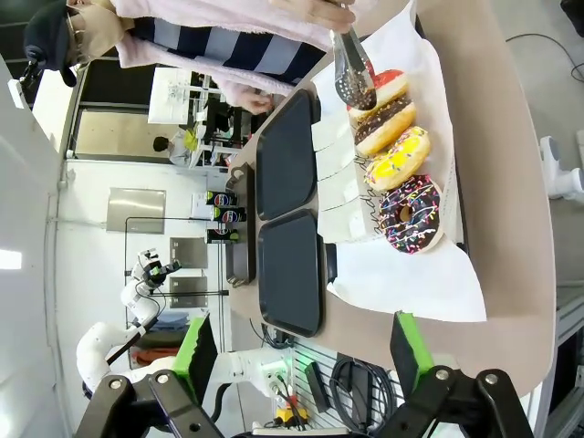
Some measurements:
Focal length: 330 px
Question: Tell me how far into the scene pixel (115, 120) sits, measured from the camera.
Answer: 379.4 cm.

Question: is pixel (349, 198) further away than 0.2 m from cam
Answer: Yes.

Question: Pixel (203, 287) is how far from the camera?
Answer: 366.5 cm.

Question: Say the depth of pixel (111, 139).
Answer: 375.3 cm.

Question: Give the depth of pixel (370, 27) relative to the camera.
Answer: 52.0 cm.

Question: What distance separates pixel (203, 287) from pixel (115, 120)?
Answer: 244.6 cm.

